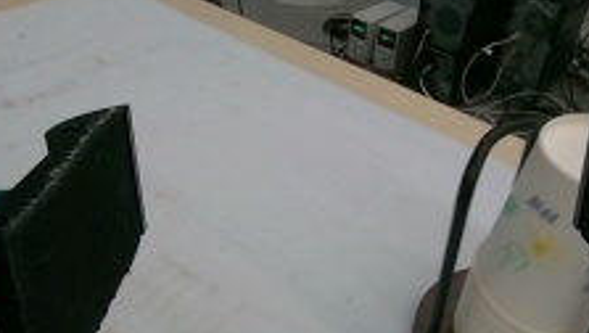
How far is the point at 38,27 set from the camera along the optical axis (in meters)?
0.607

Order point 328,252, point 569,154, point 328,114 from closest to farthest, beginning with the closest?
point 569,154, point 328,252, point 328,114

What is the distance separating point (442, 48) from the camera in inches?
64.64

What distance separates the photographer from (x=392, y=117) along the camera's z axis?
495mm

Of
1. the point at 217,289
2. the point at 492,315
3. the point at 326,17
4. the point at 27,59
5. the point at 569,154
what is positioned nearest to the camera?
the point at 569,154

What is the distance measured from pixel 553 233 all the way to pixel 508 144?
29.5 centimetres

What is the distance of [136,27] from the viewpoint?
61.2 cm

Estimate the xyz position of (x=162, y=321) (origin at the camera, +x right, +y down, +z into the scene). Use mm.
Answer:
(-73, 86, 322)

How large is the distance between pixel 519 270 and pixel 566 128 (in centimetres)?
6.3

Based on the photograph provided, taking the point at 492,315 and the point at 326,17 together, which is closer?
the point at 492,315

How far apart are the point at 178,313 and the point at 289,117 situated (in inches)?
8.41

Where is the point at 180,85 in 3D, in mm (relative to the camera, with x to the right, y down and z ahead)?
(-102, -73, 522)

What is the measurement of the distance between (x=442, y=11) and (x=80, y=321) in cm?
162.8

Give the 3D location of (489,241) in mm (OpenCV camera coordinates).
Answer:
(91, 35, 264)

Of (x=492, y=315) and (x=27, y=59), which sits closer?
(x=492, y=315)

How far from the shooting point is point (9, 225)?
6.8 cm

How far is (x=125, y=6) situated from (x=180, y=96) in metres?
0.210

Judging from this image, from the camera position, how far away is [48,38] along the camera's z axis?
1.925ft

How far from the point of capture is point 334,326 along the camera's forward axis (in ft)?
1.058

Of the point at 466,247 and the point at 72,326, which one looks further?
the point at 466,247

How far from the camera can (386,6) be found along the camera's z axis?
1964mm

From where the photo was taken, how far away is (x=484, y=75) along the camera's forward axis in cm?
172.5

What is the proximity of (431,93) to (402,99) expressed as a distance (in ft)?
4.049
